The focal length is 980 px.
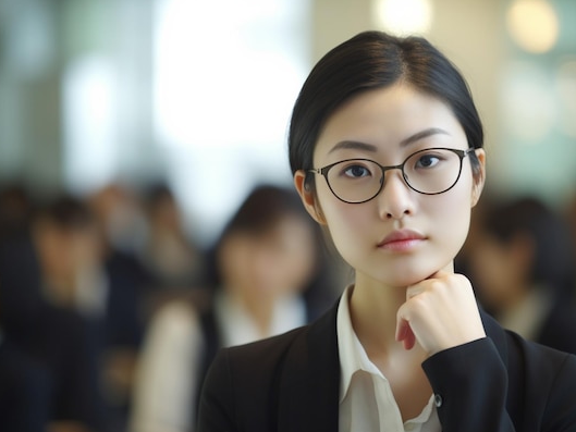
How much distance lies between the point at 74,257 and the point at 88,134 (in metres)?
5.63

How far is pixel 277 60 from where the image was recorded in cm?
1023

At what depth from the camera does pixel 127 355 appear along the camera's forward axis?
5236mm

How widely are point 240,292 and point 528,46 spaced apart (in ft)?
23.5

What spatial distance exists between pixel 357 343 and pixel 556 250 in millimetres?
2628

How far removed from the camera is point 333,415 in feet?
4.68

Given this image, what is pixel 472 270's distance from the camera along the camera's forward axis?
196 inches

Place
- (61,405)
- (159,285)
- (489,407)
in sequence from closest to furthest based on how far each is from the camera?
(489,407) → (61,405) → (159,285)

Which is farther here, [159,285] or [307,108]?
[159,285]

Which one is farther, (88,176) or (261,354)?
(88,176)

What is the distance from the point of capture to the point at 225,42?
10.3 meters

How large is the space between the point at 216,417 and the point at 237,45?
9102 millimetres

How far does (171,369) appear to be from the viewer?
322cm

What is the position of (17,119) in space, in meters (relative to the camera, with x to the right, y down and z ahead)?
(-2.89, -1.04, 10.51)

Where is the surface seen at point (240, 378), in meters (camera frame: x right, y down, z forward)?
(-0.07, 0.25, 1.48)

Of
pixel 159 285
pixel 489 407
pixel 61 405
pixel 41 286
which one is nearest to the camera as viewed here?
pixel 489 407

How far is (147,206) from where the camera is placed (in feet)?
27.5

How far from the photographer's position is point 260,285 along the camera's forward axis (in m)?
3.27

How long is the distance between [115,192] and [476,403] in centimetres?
752

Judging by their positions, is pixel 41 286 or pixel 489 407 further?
pixel 41 286

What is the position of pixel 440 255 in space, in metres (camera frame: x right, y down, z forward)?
(0.22, 0.06, 1.39)

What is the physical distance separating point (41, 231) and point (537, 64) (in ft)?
20.0

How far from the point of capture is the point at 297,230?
3287 millimetres
